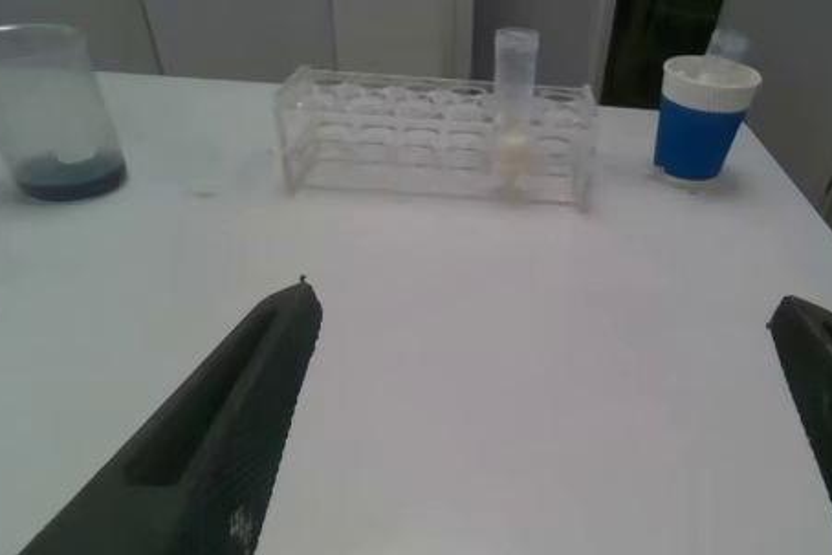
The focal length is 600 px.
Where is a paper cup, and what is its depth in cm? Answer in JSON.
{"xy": [706, 101], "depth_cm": 46.3}
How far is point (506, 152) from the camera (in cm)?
44.9
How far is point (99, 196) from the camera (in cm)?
44.6
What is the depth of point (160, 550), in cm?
6.5
